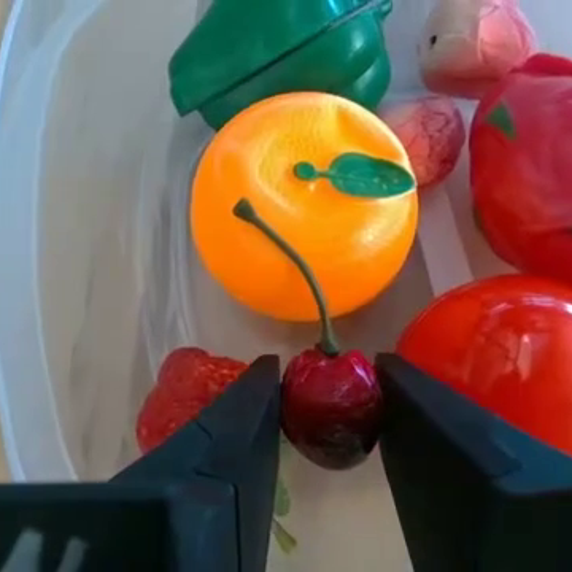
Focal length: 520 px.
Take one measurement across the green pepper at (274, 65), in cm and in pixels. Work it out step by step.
Actual size ≈ 6.3 cm
Opposite edges: (169, 65), (390, 65)
Size in pixels = 390 − 169 = 221 px
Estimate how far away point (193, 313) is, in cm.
16.2
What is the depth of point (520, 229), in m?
0.12
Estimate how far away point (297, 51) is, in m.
0.14
